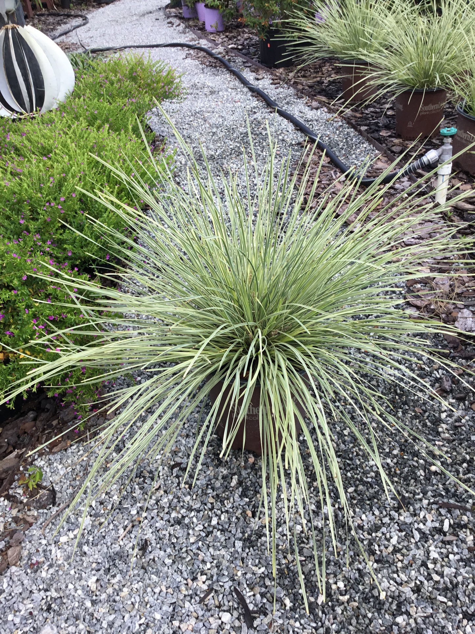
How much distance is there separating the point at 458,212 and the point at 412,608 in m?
1.84

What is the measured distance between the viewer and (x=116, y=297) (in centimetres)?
129

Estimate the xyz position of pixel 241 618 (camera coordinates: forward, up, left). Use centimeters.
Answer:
(106, -73, -1)

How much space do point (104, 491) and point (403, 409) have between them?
0.99 metres

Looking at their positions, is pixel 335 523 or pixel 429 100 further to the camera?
pixel 429 100

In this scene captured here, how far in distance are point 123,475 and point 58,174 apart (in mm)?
1295

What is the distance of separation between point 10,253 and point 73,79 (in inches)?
99.4

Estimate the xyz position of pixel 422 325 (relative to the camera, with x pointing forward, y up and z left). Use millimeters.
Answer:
(1352, -25, -572)

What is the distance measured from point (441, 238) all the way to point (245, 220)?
47.4 inches

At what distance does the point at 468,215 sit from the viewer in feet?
7.18

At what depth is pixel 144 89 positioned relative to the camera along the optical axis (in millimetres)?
3330

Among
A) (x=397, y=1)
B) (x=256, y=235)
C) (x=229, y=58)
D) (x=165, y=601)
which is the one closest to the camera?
(x=165, y=601)

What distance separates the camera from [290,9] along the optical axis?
4.14 meters

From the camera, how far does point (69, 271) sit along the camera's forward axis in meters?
1.57

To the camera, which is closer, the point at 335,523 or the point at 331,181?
the point at 335,523

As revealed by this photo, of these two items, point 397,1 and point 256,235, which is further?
point 397,1

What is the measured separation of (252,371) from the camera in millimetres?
1214

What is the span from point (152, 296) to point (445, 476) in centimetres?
100

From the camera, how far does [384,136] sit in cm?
299

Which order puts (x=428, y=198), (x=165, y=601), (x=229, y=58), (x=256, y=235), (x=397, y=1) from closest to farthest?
(x=165, y=601)
(x=256, y=235)
(x=428, y=198)
(x=397, y=1)
(x=229, y=58)

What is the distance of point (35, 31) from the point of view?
3180 mm

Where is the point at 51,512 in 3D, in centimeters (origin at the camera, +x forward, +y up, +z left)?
(132, -59, 56)

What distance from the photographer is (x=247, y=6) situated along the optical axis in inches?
169
